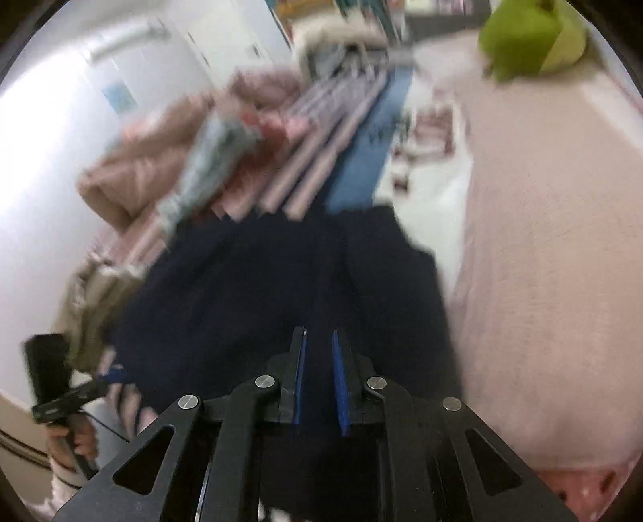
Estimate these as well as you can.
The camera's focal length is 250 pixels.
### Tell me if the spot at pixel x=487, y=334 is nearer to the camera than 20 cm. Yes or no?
yes

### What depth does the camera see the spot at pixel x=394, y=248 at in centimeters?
21.3

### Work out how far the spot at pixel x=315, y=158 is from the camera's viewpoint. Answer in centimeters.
42.4

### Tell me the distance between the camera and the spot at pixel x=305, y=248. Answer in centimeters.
25.6

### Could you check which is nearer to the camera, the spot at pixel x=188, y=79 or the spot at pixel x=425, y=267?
spot at pixel x=425, y=267

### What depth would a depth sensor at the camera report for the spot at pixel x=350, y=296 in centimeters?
19.5

